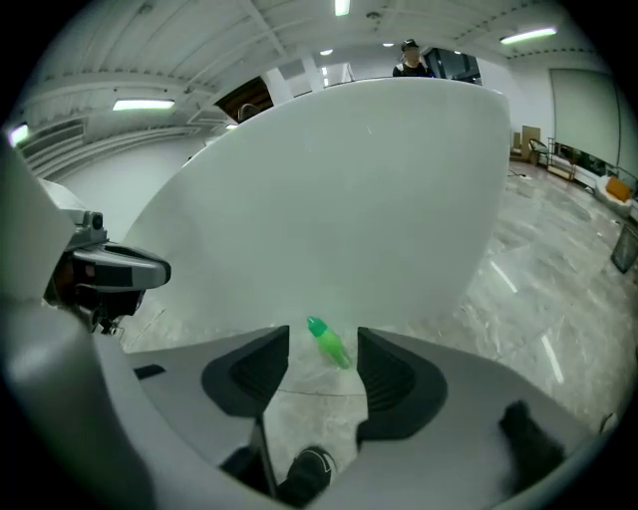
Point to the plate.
I can't find the plate in this picture.

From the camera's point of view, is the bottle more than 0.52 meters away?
No.

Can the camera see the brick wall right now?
No.

